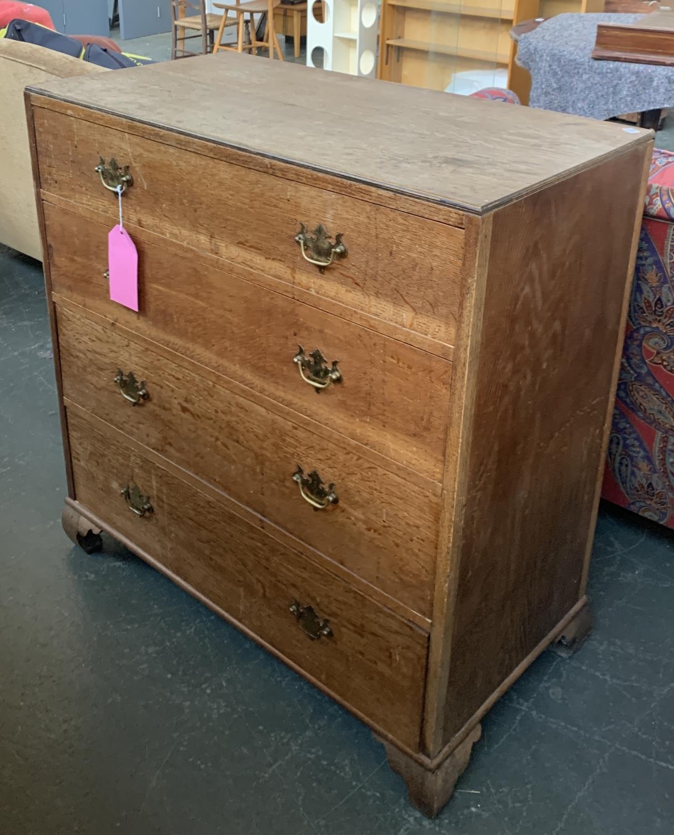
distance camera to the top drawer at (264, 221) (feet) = 6
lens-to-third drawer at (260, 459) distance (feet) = 7
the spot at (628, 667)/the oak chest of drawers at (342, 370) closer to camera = oak chest of drawers at (342, 370)
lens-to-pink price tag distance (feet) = 7
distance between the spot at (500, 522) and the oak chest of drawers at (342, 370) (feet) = 1
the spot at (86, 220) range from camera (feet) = 7
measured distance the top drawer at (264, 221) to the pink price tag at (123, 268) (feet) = 1
